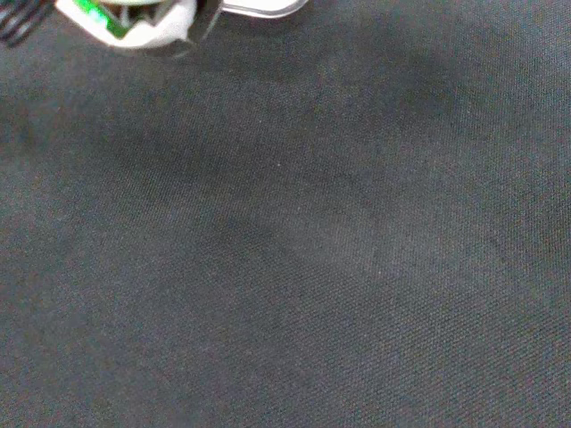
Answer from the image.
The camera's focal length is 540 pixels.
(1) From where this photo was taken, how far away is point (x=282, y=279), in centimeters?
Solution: Roughly 13.7 cm.
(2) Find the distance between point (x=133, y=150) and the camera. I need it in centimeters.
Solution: I'd say 15.3 cm.
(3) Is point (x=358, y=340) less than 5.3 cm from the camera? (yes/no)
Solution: No.
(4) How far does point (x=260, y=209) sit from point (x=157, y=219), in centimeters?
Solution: Just about 2.7 cm.
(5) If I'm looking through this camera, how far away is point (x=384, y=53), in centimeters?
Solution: Its depth is about 16.9 cm.
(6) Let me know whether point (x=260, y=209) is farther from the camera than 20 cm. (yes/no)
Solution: No.
